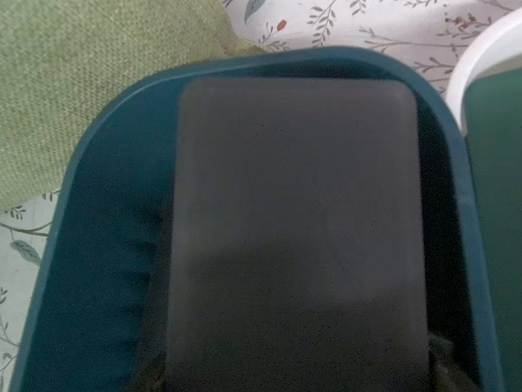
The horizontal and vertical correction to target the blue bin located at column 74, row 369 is 10cm left and 4cm down.
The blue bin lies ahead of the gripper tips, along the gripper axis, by 2cm.
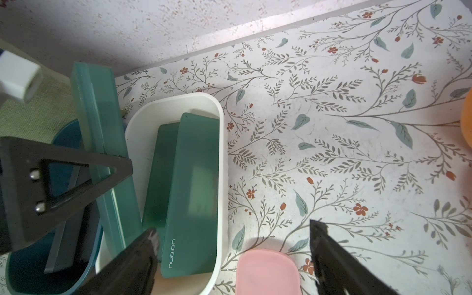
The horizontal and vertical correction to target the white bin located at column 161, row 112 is 13cm left and 1cm up.
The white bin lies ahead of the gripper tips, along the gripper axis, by 21cm.
